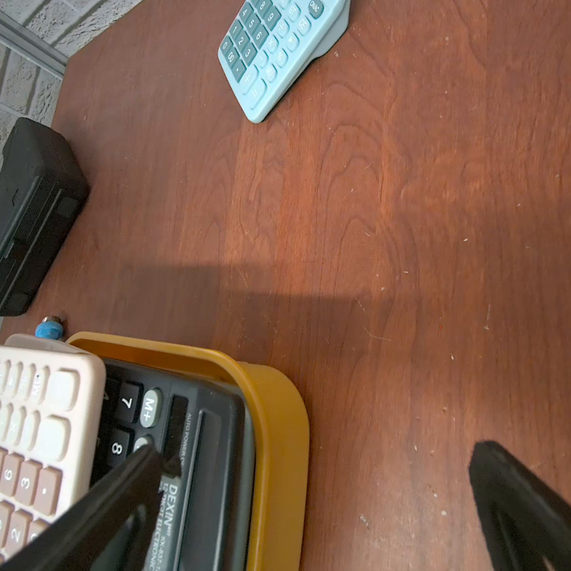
**Question:** Suppose a sound pulse were emitted from the camera. Which would it hit sooner, the light blue calculator near (x=279, y=50) or the black calculator near (x=194, y=445)?
**Answer:** the black calculator

**Question:** Which would a tape measure from the camera show a smaller reading for, the black calculator near (x=194, y=445) or the light blue calculator near (x=279, y=50)?
**Answer:** the black calculator

**Question:** Which vertical line of a 3x3 composition grid lies farther from the black calculator near (x=194, y=445): right or left?
**Answer:** right

